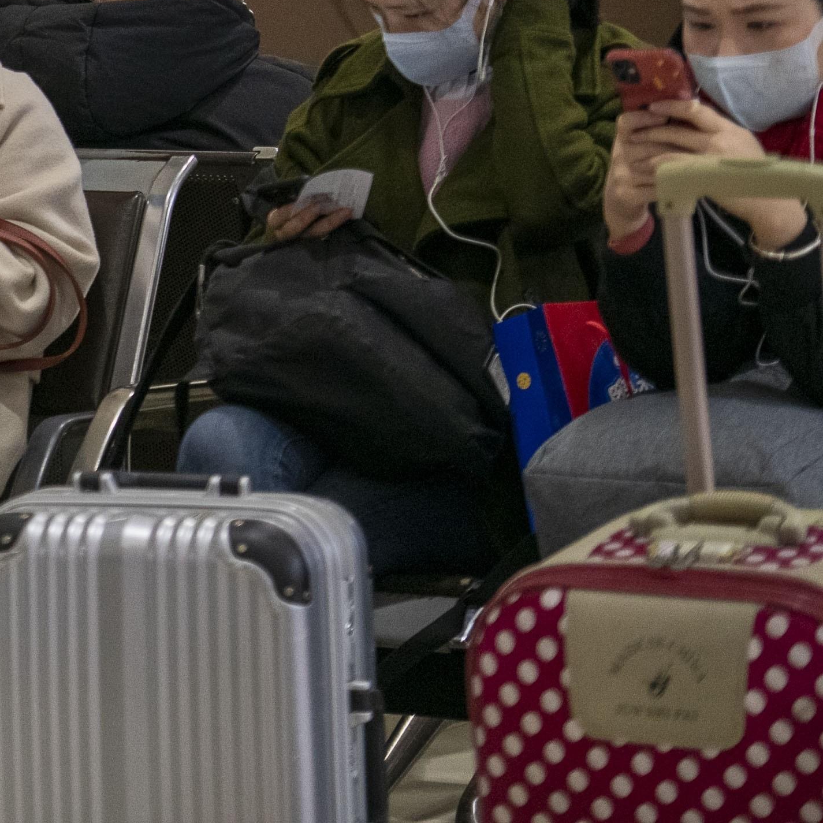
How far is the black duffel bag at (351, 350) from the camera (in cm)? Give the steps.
Endpoints: (202, 277), (507, 431)
Actual size ~ 39.4 cm
Size in pixels = sqrt((507 - 202)**2 + (431 - 277)**2) = 342 px
Focal length ~ 5700 px
Distance from the camera = focal length * actual size / size in pixels = 5700 * 39.4 / 342 = 656.7 cm
